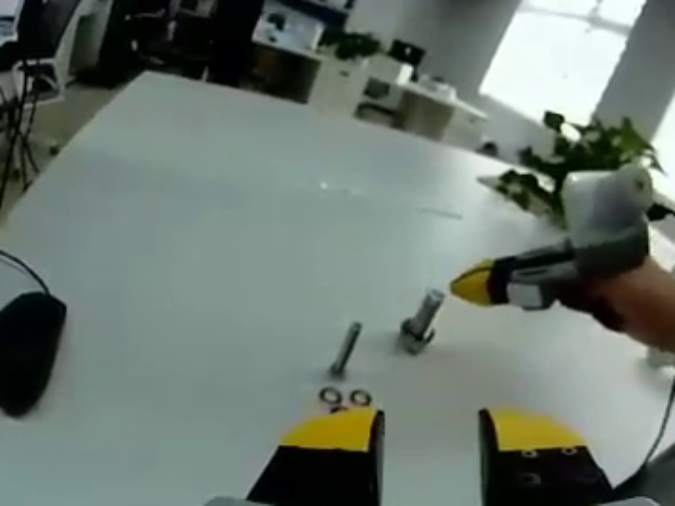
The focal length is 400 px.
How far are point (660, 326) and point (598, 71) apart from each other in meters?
3.471

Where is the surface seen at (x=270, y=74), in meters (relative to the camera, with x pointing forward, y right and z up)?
(4.580, -0.913, 2.156)

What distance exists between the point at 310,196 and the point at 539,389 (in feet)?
1.445

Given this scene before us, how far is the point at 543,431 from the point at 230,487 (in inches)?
8.61

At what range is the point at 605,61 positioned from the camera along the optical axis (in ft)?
8.358

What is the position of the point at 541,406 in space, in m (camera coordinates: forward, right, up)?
(0.364, 0.208, -0.168)

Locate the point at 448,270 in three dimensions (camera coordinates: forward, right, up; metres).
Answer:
(0.570, 0.161, -0.026)

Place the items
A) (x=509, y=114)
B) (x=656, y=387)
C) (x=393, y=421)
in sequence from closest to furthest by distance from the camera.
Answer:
(x=393, y=421) → (x=656, y=387) → (x=509, y=114)

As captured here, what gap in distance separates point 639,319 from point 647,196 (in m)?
0.101

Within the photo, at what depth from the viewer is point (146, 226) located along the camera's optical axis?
43.4 centimetres

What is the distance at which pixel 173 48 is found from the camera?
14.452ft

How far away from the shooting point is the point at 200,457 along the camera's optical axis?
239 mm

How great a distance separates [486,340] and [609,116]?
3044mm

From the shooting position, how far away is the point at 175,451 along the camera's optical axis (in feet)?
0.774

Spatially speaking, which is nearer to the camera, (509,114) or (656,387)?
(656,387)

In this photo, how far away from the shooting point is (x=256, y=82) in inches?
179.40

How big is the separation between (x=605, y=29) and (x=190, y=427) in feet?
12.881

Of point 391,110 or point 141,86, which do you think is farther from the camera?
point 391,110

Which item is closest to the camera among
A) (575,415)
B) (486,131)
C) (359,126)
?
(575,415)

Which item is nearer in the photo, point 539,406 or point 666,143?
point 539,406

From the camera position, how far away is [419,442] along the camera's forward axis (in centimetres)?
29.9

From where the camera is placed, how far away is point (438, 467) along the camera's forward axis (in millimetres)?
281

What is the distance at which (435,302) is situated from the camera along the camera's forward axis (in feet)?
1.218
